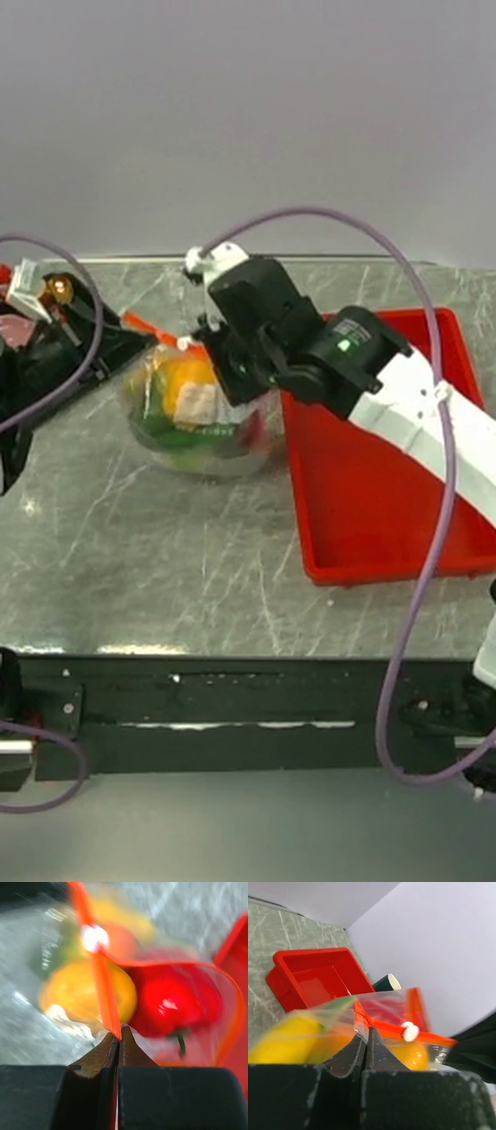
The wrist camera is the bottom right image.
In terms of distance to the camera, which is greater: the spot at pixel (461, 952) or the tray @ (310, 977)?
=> the spot at pixel (461, 952)
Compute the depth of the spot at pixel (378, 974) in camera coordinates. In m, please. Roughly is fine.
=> 0.89 meters
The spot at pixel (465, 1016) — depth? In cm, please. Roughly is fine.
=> 78 centimeters
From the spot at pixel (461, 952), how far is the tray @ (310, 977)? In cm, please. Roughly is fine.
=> 55 centimeters
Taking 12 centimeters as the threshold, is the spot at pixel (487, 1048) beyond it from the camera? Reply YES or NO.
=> YES
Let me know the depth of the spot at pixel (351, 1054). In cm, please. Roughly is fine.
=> 9 centimeters
